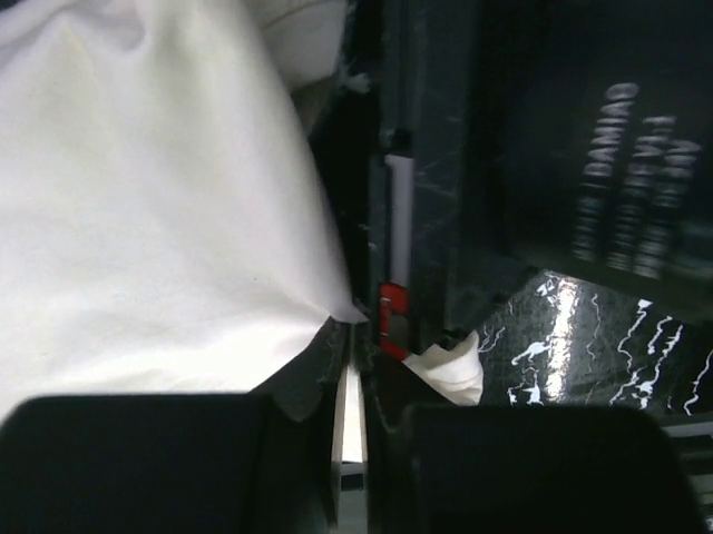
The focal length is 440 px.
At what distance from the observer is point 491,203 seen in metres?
0.079

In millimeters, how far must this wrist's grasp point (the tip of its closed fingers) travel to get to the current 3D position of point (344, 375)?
57

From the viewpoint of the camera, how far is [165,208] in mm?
166

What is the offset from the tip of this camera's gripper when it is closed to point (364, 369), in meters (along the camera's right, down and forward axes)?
(0.003, 0.003, -0.051)

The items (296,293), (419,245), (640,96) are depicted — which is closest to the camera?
(640,96)

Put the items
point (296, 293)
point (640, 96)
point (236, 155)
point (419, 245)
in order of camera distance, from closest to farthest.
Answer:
point (640, 96)
point (419, 245)
point (236, 155)
point (296, 293)

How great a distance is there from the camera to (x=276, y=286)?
0.175m

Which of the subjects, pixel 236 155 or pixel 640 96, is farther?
pixel 236 155

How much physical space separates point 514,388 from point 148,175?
0.710 feet

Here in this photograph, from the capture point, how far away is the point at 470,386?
0.223 m

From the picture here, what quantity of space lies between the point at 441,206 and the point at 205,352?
0.148m

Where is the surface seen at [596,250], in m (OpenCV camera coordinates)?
(0.040, -0.003, 0.073)

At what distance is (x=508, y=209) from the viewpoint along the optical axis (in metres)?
0.081

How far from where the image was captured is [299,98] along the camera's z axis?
6.34 inches

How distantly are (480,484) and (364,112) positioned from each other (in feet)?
0.319

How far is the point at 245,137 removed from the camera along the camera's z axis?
15.2 cm

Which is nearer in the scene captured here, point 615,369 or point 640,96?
point 640,96

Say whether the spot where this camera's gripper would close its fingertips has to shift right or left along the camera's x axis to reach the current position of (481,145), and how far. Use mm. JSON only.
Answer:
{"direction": "right", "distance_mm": 22}

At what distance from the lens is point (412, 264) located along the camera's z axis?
0.086 m

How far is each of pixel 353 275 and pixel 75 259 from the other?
125 millimetres

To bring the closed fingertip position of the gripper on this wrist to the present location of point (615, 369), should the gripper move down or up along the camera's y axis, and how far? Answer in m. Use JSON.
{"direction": "down", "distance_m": 0.037}

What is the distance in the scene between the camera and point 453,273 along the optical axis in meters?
0.080

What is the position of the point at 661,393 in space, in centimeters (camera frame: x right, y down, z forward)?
(18.0, 7.3, 25.5)

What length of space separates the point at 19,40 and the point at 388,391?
0.148m

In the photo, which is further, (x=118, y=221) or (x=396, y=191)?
(x=118, y=221)

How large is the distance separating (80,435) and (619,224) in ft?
0.242

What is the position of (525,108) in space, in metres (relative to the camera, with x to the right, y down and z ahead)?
(0.028, -0.027, 0.071)
